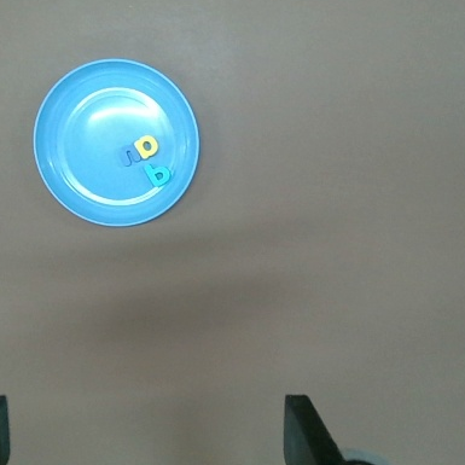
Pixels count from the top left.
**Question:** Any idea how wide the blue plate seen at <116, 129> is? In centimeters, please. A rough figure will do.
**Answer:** 20 centimeters

